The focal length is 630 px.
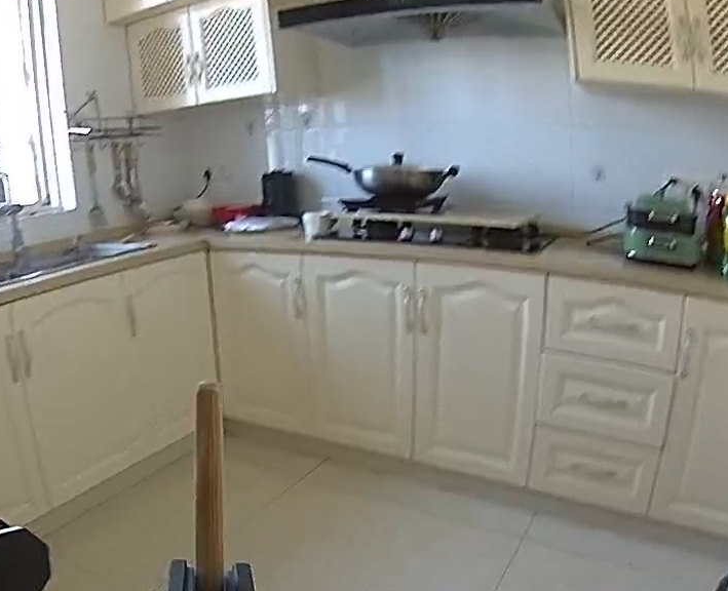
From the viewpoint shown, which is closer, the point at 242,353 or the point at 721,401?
the point at 721,401

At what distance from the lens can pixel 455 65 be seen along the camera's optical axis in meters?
2.217

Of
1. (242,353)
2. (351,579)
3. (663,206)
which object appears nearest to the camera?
(351,579)

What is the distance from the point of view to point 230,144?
273.1cm

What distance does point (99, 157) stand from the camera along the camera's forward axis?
95.65 inches

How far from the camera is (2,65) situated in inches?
82.29

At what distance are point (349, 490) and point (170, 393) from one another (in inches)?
27.70

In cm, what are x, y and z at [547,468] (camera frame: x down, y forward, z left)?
(49.1, 182.8, -57.6)

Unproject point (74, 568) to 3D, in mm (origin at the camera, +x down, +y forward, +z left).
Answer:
(751, 1502, 787)

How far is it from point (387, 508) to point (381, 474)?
0.213 meters

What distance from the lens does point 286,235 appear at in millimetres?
2191

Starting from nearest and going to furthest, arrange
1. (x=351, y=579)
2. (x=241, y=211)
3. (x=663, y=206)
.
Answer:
(x=351, y=579)
(x=663, y=206)
(x=241, y=211)

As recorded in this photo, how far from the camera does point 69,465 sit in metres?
1.707

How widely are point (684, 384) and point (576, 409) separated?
33.7 cm

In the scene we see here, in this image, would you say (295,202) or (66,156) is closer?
(66,156)

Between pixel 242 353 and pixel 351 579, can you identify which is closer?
pixel 351 579

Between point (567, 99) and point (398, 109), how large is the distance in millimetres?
641

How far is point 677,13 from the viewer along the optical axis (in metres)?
1.599

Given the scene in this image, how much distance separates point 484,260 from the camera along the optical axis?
5.926 ft

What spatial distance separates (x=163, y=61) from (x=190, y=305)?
110.0 cm

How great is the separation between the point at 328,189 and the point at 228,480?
1.208 metres

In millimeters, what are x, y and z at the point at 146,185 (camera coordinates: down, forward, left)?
(-508, 2653, 926)

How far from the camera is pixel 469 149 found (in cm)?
226.7
